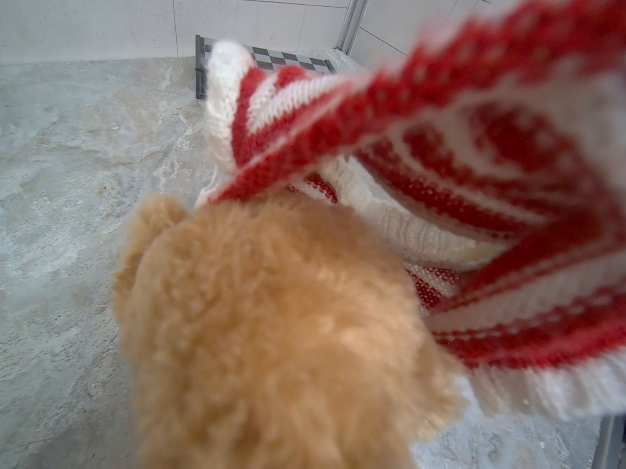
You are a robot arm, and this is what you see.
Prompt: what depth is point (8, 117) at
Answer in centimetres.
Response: Around 26.0 cm.

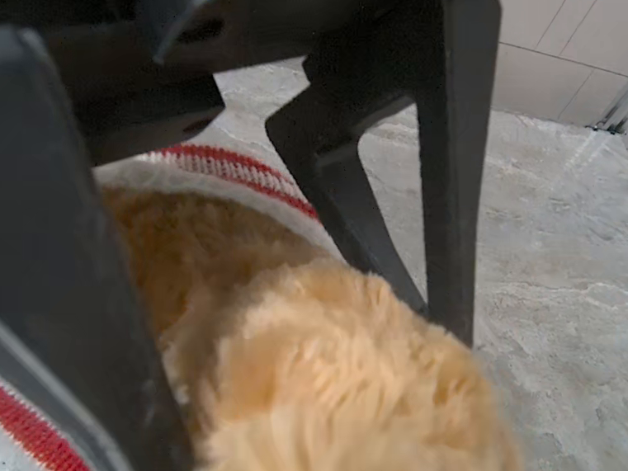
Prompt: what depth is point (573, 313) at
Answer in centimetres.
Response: Around 54.3 cm.

